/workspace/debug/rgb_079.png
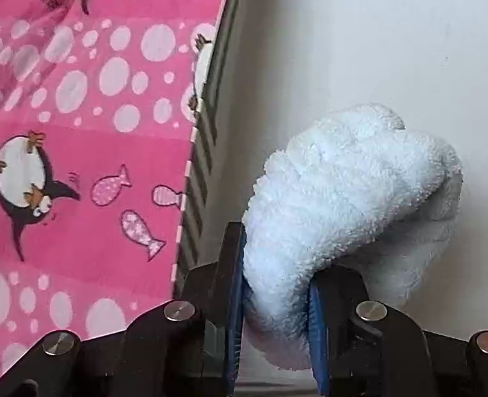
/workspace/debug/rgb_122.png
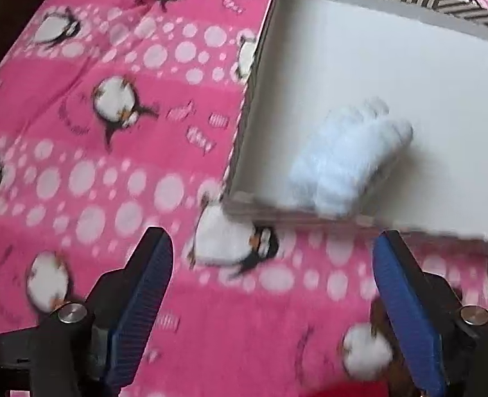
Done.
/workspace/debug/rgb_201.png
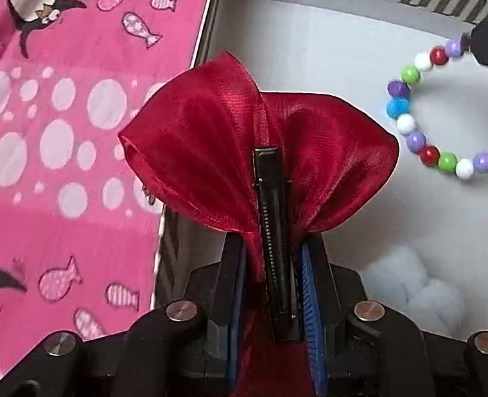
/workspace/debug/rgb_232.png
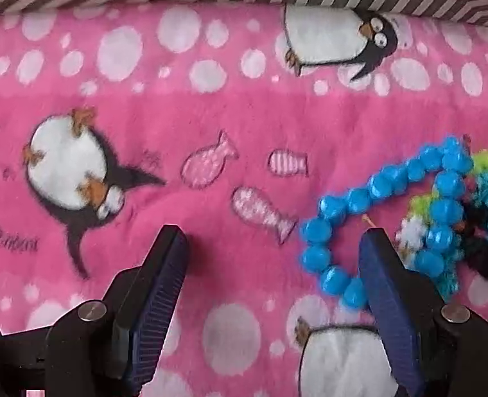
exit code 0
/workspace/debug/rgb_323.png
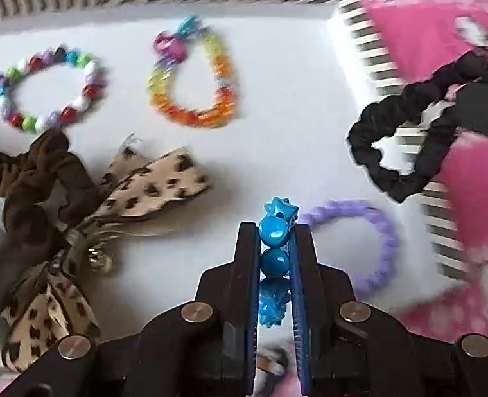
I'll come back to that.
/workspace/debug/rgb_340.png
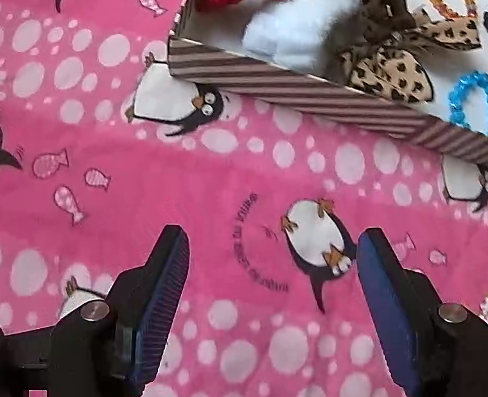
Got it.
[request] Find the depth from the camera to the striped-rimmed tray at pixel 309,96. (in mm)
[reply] ~204 millimetres
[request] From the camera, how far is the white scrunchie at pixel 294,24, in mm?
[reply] ~191 millimetres
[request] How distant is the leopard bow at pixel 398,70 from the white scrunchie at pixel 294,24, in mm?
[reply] ~63 millimetres
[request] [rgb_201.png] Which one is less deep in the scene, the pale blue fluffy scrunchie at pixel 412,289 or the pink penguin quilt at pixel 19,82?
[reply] the pale blue fluffy scrunchie
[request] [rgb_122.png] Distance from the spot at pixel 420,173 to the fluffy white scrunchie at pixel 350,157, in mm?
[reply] ~79 millimetres
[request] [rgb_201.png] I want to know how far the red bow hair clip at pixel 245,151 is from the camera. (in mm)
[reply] ~109 millimetres
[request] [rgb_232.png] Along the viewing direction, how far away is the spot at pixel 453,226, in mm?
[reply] ~117 millimetres
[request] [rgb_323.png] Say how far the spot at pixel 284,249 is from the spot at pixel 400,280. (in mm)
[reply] ~132 millimetres
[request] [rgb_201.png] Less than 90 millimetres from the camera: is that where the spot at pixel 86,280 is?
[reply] no
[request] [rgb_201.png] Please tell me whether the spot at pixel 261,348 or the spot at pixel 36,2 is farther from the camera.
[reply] the spot at pixel 36,2
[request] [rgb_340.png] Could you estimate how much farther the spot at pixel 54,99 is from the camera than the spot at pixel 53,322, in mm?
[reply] ~31 millimetres
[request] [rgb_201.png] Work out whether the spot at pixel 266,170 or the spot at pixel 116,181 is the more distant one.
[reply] the spot at pixel 116,181
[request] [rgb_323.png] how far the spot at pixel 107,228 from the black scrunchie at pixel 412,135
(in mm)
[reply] ~181 millimetres
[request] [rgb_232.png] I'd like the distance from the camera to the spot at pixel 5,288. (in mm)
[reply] ~120 millimetres
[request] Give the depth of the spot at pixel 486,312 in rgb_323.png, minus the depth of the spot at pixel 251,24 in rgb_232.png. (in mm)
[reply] 76 millimetres
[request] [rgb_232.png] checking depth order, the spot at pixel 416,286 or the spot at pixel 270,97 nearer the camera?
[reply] the spot at pixel 416,286
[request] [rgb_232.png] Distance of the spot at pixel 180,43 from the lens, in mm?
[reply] ~144 millimetres
